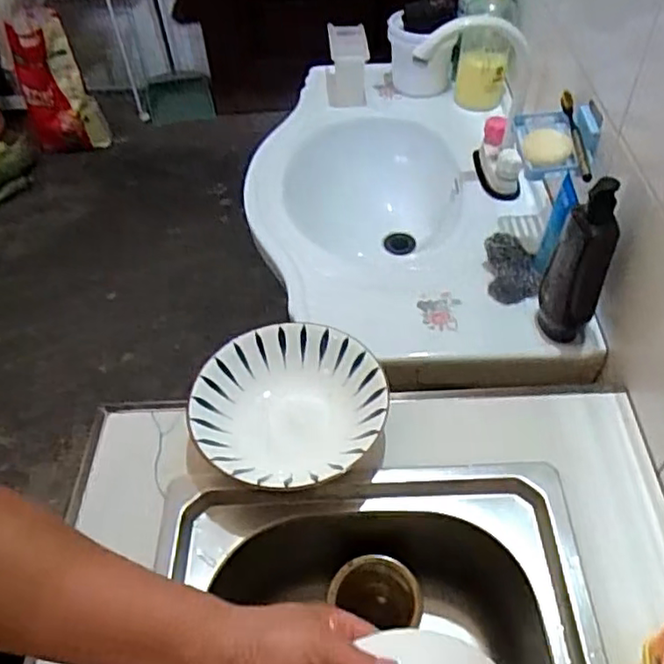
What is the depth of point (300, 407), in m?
0.664
